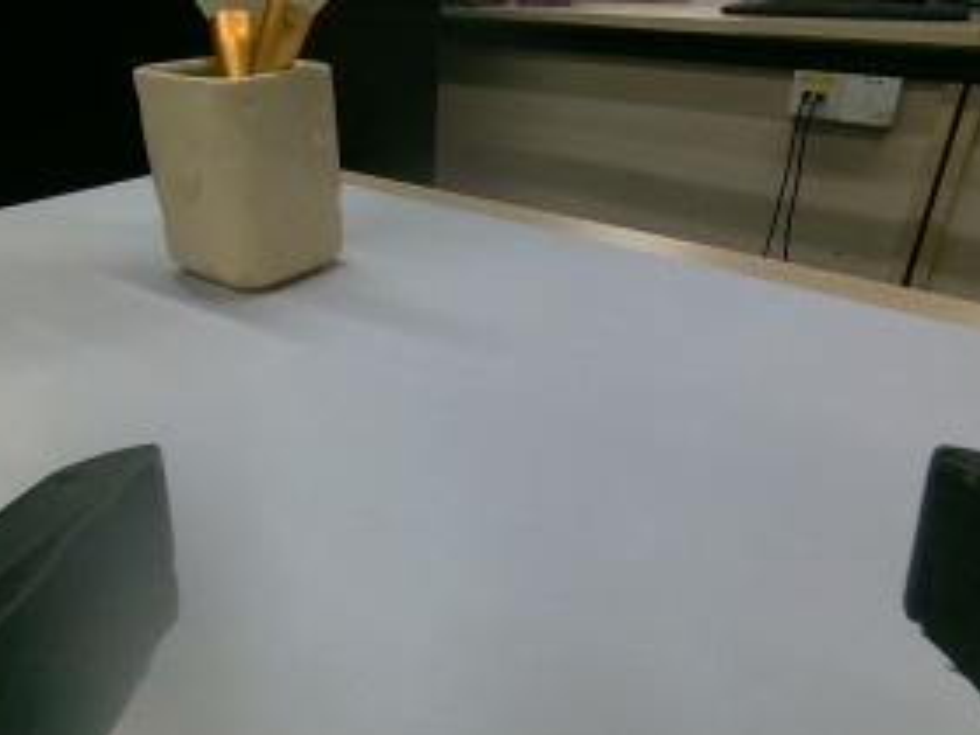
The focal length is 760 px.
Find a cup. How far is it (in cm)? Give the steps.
Position in the image: (243, 169)
Endpoints: (232, 77), (251, 290)
Size in the image = √((251 − 232)² + (290 − 77)²) = 214 px
True size ≈ 10.5 cm
Distance from the camera = focal length × true size / size in the image = 760 × 10.5 / 214 = 37.3 cm
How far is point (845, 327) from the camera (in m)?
0.376
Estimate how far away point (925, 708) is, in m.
0.183
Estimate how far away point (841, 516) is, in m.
0.248
